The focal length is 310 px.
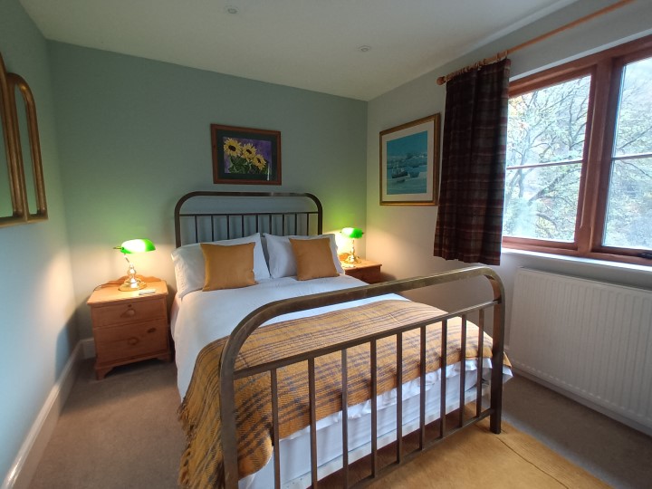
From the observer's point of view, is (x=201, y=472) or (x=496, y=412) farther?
(x=496, y=412)

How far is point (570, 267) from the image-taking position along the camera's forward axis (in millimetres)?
1946

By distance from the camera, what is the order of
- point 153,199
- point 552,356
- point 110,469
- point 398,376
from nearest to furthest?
1. point 398,376
2. point 110,469
3. point 552,356
4. point 153,199

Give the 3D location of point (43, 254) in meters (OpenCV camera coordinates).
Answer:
(-1.73, 0.06, 1.89)

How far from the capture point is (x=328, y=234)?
10.2 feet

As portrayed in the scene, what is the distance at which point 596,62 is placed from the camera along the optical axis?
5.94 ft

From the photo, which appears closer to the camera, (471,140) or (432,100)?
(471,140)

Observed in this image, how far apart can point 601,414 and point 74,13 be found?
401 cm

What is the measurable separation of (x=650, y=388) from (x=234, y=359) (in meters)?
2.10

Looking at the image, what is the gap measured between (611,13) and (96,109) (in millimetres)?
3396

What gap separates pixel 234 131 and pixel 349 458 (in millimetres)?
2675

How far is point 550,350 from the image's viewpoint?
2.01 metres

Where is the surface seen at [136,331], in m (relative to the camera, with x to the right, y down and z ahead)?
(-1.42, 0.65, 2.30)

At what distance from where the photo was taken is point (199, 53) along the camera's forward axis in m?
2.43

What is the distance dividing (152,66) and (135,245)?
1.49 meters

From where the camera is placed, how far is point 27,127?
68.9 inches

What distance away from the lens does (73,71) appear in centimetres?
229

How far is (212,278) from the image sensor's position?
2307mm

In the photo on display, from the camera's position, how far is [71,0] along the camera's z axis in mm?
1788

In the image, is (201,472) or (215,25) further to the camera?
(215,25)

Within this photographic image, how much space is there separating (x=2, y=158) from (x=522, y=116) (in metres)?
3.13

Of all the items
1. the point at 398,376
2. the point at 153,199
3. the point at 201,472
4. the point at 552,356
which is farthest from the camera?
the point at 153,199

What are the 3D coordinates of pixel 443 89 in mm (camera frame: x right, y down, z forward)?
(1000, -1324, 2627)
